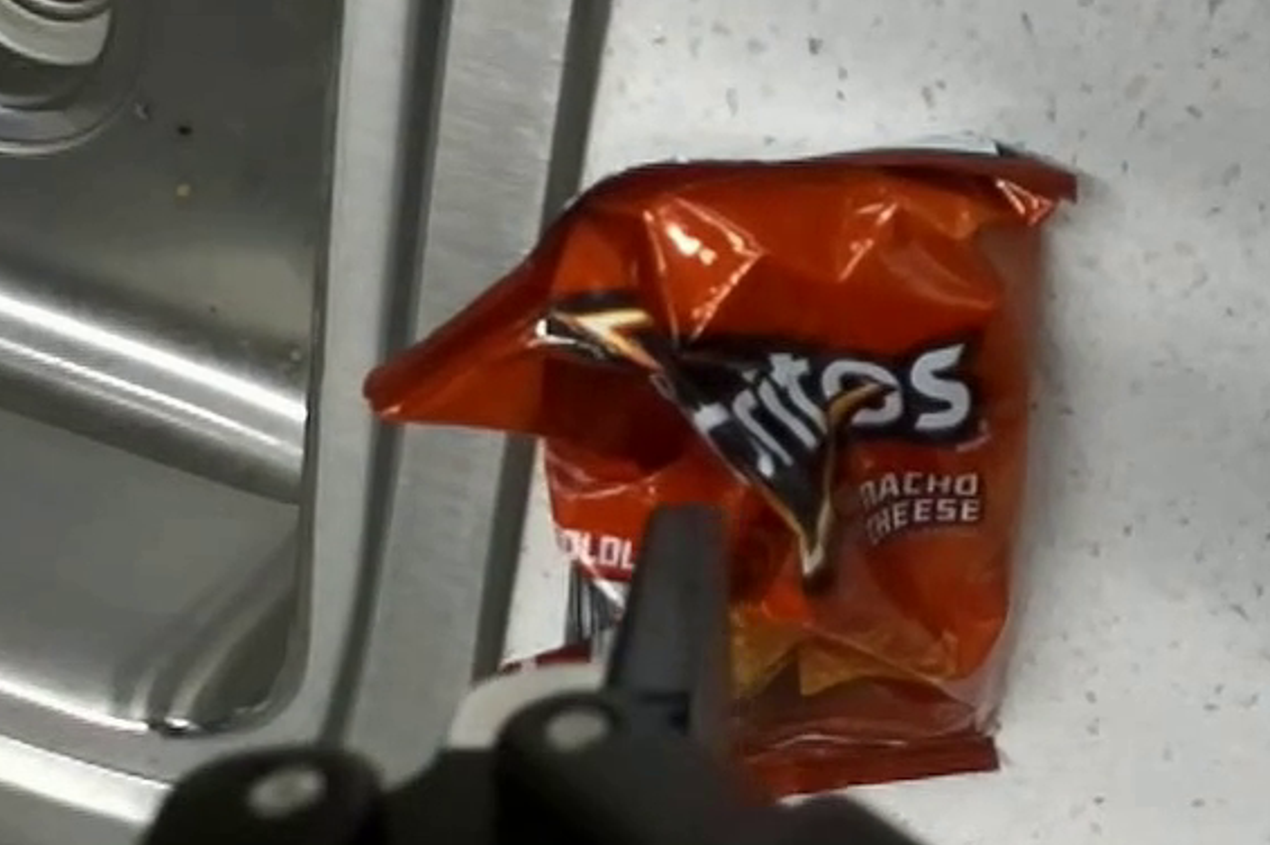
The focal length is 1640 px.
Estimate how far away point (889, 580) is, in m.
0.292
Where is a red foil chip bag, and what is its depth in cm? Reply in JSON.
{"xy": [751, 340], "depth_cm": 27.1}
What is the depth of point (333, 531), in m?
0.375
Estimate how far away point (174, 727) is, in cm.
42.1
